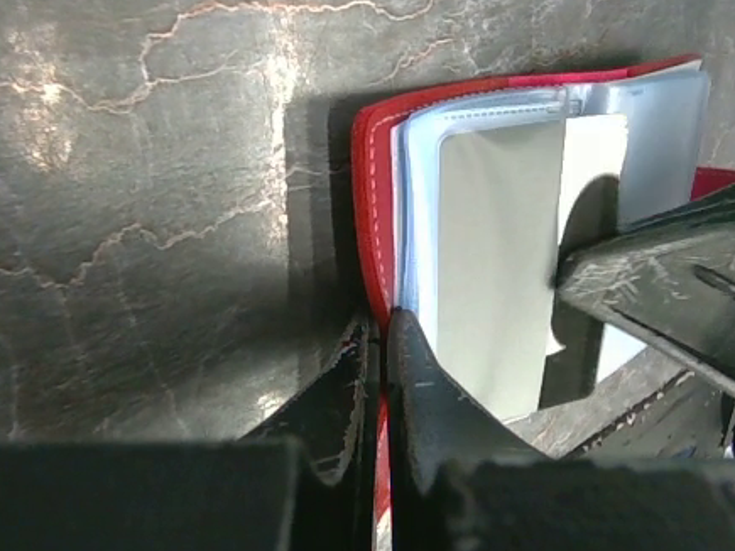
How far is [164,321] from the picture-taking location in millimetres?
120

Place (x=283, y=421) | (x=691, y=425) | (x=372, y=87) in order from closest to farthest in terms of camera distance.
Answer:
(x=283, y=421)
(x=372, y=87)
(x=691, y=425)

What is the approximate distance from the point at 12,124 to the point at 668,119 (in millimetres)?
175

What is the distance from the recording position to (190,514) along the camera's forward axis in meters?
0.03

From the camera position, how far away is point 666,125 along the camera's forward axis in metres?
0.19

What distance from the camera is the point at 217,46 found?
109 millimetres

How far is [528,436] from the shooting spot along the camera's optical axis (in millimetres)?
238

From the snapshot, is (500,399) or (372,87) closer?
(372,87)

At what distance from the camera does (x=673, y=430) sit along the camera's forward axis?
14.32 inches

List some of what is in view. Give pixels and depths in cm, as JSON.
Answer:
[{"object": "pale card", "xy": [502, 267], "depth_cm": 16.3}]

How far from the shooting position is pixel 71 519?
3.3 centimetres

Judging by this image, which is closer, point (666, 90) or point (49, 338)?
point (49, 338)

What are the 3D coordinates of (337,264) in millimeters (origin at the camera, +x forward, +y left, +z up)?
(145, 6, 3)

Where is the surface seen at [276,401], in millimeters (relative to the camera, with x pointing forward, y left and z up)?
(145, 20, -27)

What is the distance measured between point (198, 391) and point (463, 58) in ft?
0.31

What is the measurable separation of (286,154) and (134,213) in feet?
0.10

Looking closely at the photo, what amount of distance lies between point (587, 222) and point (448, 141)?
0.06m

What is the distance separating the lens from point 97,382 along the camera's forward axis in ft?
0.38
